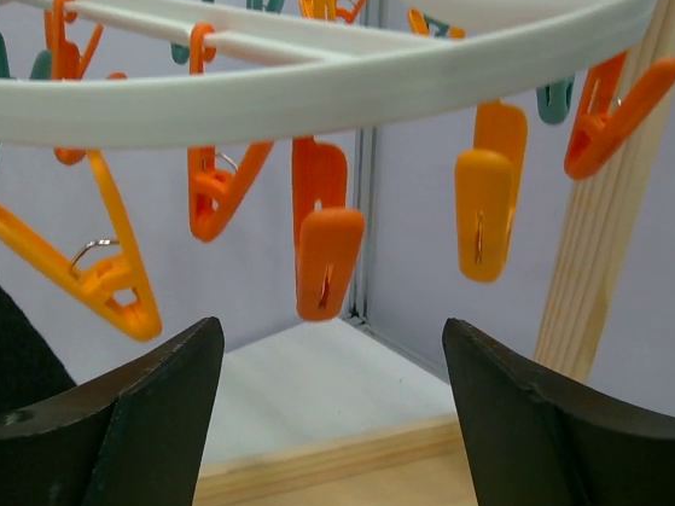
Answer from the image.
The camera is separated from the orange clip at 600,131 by one hundred eighty-seven millimetres.
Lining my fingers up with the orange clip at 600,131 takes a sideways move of one hundred five millimetres right.
